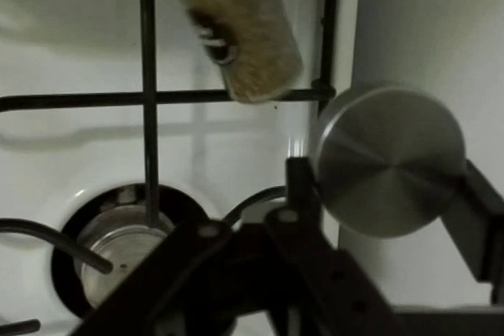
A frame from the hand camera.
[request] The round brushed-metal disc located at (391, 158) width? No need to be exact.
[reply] 4 centimetres
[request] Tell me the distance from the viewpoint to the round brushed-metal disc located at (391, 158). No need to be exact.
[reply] 15 centimetres
